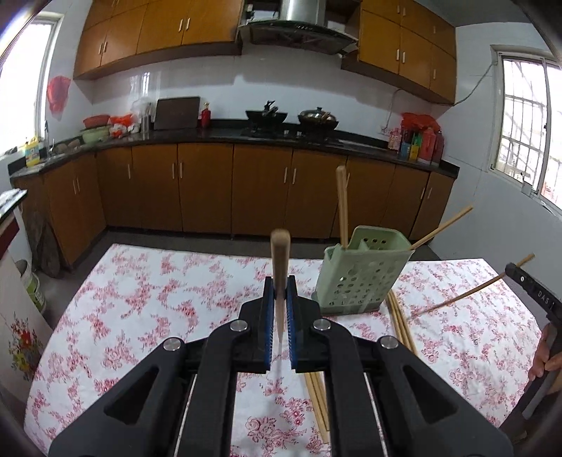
Which is further off, the surface at column 326, row 290 or the surface at column 306, row 253?
The surface at column 306, row 253.

Estimate the camera's range to the surface at column 256, row 326. Use m.
0.08 m.

Could you check which is nearer to the camera, the surface at column 374, row 161 or the surface at column 233, row 117?
The surface at column 374, row 161.

Please report the distance between the lens and the surface at column 157, row 104. Use m.
1.45 m.

So how far away from us is the surface at column 194, row 65 in this picture? Use m.
1.38 m.

Estimate, in the real 3D scene, the distance from the surface at column 306, row 253 to the surface at column 233, row 117. Use m.
1.27 m.

